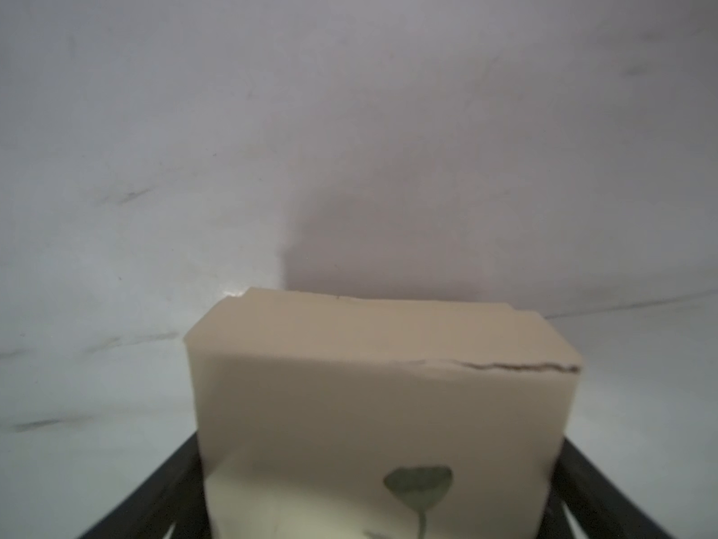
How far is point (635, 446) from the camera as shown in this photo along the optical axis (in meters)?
0.114

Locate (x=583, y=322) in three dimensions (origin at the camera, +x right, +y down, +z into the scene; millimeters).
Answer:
(77, 17, 102)

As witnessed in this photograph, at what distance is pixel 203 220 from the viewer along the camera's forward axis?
0.344ft

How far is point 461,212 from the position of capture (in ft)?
0.313

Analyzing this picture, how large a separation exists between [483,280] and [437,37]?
0.229ft

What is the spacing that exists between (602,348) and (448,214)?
0.071m

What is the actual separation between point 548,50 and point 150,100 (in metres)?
0.119

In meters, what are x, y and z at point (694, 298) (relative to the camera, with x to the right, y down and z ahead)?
(0.109, 0.009, 0.096)

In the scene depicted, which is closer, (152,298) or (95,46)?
(95,46)

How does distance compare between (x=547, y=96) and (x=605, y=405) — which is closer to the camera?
(x=547, y=96)

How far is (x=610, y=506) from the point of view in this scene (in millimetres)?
56

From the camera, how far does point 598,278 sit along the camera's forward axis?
0.319ft

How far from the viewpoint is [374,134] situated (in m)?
0.091

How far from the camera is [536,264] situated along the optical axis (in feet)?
0.321

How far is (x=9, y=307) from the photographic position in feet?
0.411

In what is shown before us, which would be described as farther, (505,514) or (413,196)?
(413,196)

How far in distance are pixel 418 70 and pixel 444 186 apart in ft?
0.104

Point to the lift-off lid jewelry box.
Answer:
(382, 396)
